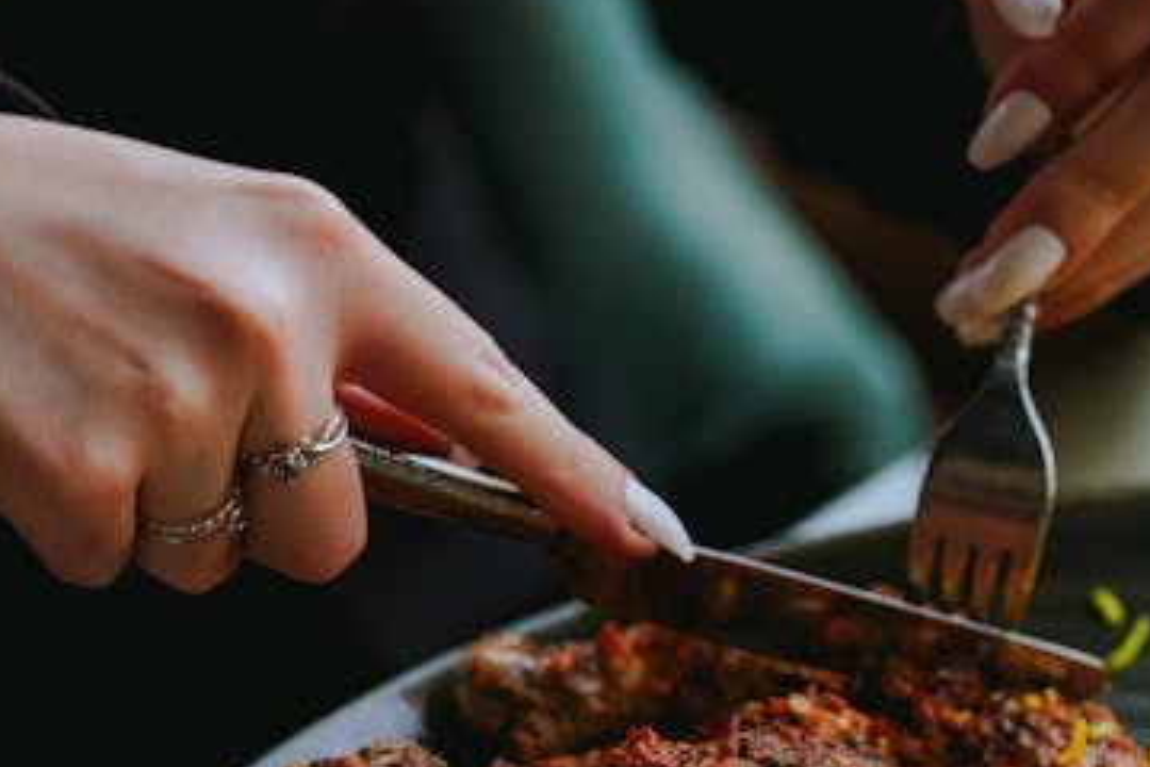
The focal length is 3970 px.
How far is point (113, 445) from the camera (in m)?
0.646
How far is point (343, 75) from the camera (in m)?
0.912
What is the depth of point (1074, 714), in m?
0.708
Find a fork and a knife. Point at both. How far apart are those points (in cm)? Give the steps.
Fork: pixel (1001, 413), depth ≈ 74.8 cm
Knife: pixel (723, 589), depth ≈ 71.4 cm
Gap across the image ≈ 6.2 cm
Depth gap = 74.8 - 71.4 = 3.4 cm
Distance = √(gap across the image² + depth gap²) = √(6.2² + 3.4²) = 7.1 cm
